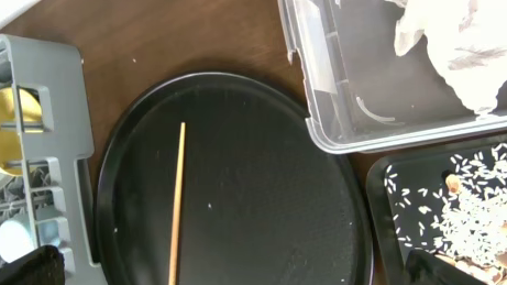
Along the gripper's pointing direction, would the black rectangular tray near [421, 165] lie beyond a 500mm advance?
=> no
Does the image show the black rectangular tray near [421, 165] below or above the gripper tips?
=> above
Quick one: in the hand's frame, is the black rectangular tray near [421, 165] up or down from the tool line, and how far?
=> down 8.0cm
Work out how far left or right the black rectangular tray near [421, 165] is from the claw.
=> right 16.4cm
